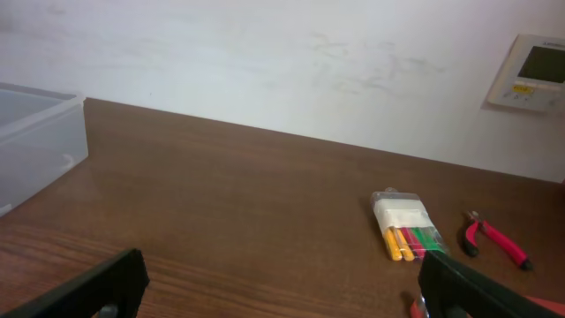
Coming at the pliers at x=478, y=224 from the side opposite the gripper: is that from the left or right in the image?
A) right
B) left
A

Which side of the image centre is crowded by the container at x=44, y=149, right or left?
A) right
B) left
B

